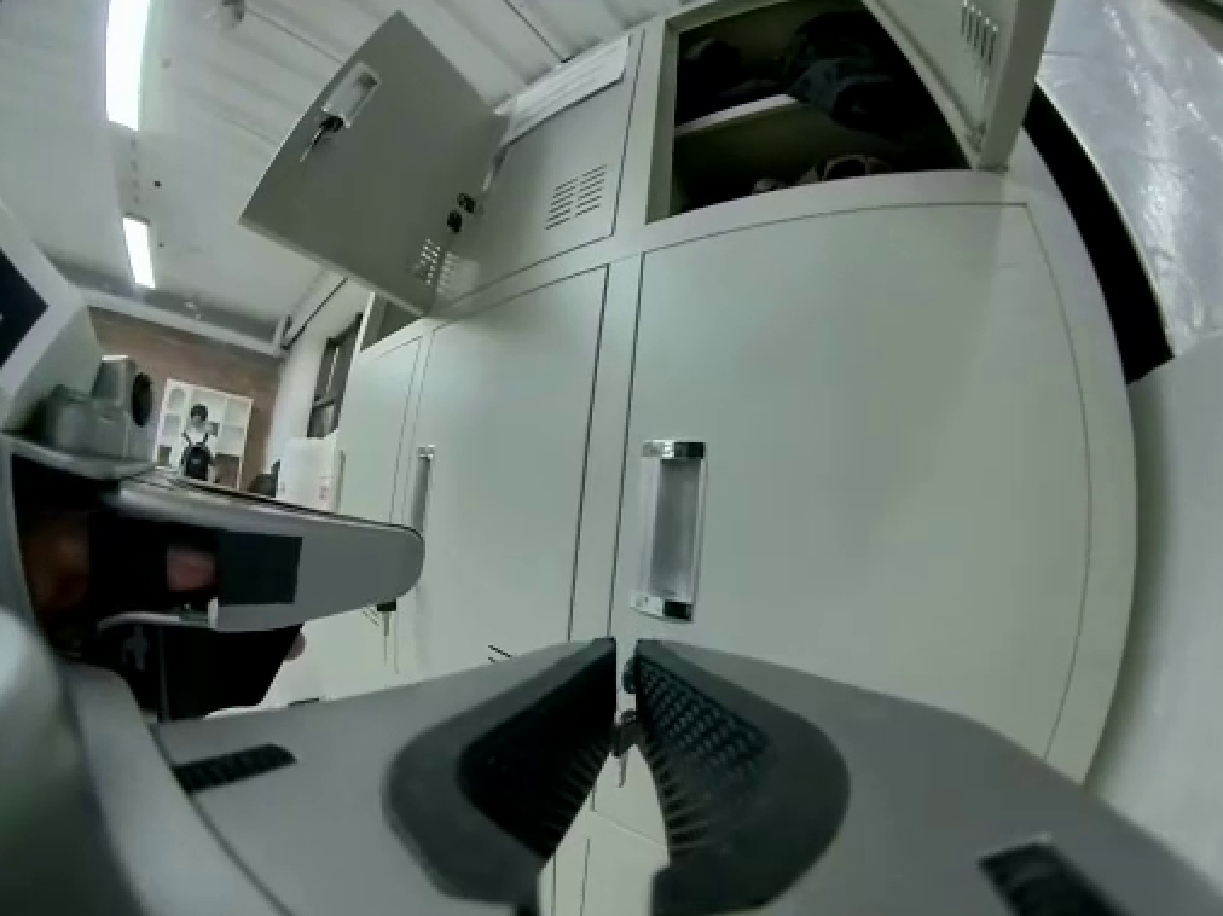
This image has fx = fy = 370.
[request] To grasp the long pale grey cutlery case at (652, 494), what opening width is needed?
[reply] I don't see the long pale grey cutlery case anywhere in the frame.
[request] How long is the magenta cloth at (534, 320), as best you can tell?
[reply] This photo doesn't show any magenta cloth.
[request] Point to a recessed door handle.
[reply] (670, 528)
